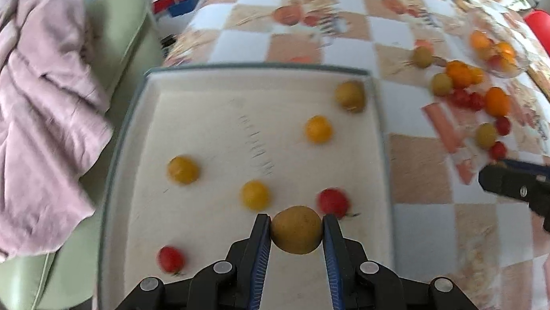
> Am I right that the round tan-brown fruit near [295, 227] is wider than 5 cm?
No.
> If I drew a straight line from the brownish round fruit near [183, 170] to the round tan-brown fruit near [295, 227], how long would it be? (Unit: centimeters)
10.7 cm.
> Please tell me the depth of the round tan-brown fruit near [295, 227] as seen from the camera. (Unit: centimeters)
11.0 cm.
